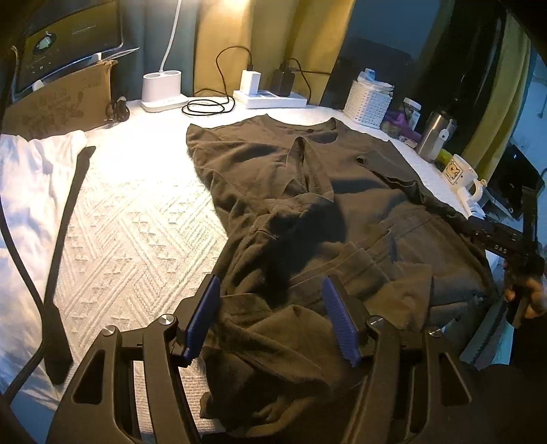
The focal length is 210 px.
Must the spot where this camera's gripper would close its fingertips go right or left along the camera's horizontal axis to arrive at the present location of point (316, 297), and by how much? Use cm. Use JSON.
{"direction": "right", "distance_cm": 3.6}

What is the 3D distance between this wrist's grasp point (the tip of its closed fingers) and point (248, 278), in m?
0.024

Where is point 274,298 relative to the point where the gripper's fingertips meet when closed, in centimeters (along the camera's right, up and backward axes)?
(0.2, -2.1, -2.3)

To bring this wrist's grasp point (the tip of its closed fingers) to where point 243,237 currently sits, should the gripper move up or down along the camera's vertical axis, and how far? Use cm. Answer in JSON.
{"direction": "up", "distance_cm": 2.4}

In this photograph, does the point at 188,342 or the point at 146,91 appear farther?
the point at 146,91

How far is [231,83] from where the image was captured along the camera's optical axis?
0.420 meters

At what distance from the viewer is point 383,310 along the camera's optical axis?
149 millimetres

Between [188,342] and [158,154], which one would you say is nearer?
[188,342]

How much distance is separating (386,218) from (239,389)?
26.2 cm

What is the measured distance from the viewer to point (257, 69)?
1.331 feet

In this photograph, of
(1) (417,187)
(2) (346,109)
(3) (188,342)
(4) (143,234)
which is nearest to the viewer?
(3) (188,342)

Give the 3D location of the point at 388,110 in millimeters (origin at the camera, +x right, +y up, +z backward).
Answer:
(380, 375, -533)

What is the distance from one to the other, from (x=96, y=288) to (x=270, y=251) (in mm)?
155

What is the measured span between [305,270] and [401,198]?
232 mm

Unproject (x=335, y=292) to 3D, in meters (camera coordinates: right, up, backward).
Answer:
(0.031, -0.033, -0.095)

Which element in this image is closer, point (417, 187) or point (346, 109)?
point (417, 187)

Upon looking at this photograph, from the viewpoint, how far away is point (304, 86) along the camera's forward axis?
1.571 feet

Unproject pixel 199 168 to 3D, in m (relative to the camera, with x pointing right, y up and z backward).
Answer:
(-0.084, 0.066, -0.227)

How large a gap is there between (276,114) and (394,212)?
0.319 metres

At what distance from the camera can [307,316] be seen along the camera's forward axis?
125mm

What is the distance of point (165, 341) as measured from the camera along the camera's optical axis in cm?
6.1

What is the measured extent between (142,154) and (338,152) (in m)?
0.318

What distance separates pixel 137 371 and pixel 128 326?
3.6 centimetres

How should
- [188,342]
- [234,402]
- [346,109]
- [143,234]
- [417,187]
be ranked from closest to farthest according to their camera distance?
[188,342], [234,402], [143,234], [417,187], [346,109]

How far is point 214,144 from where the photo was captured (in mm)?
246

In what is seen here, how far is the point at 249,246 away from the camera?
161 millimetres

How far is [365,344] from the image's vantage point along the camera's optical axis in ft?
0.209
